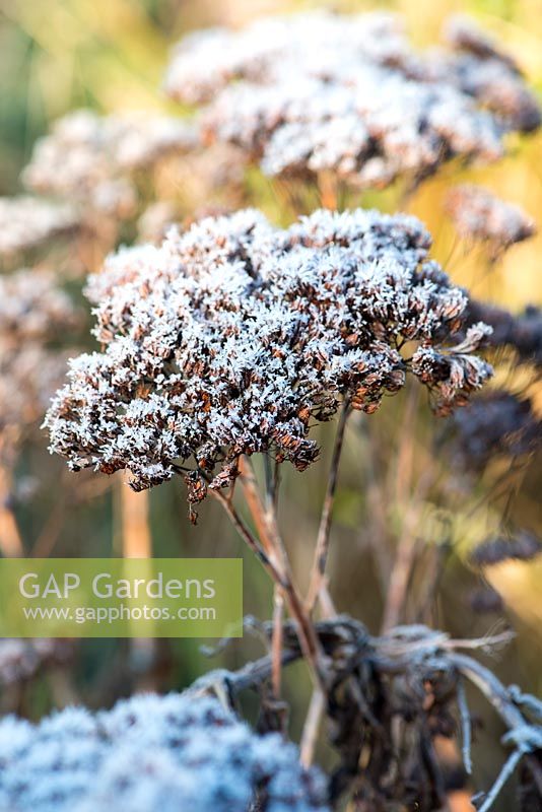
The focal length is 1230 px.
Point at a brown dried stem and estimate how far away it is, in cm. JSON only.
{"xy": [326, 523], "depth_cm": 29.7}
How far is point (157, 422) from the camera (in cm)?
26.2
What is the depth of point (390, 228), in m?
0.291
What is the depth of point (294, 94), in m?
0.359
